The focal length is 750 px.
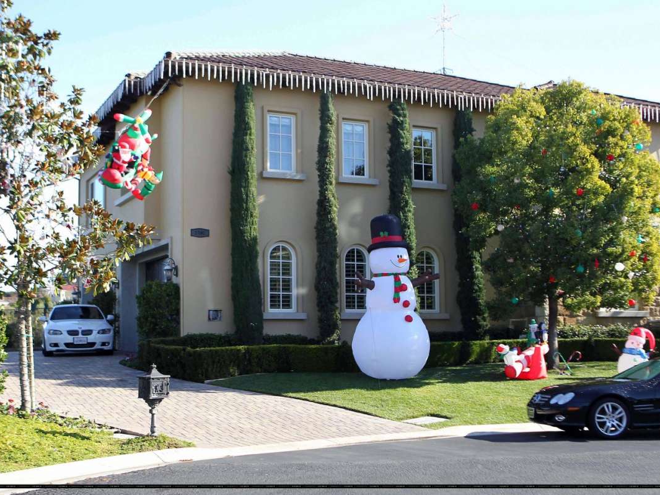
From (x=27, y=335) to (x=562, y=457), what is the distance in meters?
7.78

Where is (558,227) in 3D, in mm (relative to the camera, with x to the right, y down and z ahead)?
(5296, -474, 17330)

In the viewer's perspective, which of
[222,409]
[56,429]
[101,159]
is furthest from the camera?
[101,159]

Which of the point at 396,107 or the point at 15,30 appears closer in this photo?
the point at 15,30

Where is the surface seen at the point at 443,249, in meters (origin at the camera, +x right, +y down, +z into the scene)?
(3.34, 0.05, 22.05)

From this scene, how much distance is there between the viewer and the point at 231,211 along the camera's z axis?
19194 millimetres

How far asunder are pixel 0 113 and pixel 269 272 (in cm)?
999

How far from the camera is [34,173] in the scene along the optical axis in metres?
11.0

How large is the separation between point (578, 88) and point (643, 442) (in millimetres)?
10475

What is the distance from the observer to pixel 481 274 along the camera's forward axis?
21463 mm

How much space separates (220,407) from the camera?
1313 cm

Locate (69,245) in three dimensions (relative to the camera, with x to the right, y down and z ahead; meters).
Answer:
(-3.73, -0.03, 10.79)

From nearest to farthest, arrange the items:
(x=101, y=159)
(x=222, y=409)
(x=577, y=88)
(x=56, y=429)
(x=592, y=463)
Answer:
(x=592, y=463)
(x=56, y=429)
(x=222, y=409)
(x=577, y=88)
(x=101, y=159)

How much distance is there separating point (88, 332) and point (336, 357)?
827 centimetres

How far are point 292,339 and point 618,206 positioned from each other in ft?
28.0

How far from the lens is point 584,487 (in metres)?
7.21

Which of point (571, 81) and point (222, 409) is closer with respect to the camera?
point (222, 409)

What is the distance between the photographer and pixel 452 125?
2239 centimetres

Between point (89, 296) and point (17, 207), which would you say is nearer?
point (17, 207)

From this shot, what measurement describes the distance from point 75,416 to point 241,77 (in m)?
10.5

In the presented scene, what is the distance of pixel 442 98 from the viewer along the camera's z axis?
21.8 meters

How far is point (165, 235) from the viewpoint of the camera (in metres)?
20.7

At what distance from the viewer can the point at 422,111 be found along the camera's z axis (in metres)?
22.1
